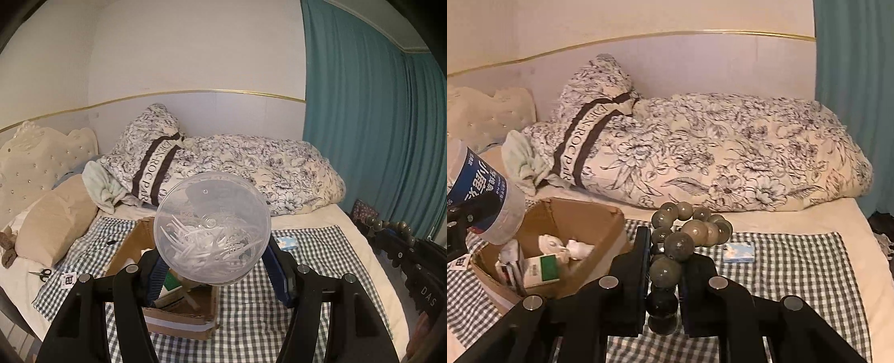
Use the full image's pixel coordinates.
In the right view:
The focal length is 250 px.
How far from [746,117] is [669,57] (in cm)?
67.9

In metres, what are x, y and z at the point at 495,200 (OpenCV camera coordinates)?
(-0.135, 0.016, 0.157)

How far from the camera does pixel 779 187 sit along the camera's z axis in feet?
2.187

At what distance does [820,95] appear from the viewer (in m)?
1.128

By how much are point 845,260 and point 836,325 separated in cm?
17.8

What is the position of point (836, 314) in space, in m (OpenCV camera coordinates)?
(0.324, 0.263, 0.351)

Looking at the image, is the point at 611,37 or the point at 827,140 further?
the point at 611,37

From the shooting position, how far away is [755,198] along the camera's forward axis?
0.677 m

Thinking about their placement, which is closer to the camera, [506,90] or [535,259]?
[535,259]

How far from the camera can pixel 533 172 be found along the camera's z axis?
2.822ft

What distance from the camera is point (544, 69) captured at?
1545 mm

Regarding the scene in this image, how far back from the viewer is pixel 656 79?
1352 mm

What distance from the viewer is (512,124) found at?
1498 millimetres

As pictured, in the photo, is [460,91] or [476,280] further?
[460,91]

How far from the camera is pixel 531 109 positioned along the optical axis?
1.670m

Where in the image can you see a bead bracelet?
[686, 235]

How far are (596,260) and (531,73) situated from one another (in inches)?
71.98

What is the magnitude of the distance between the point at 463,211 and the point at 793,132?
0.859 m
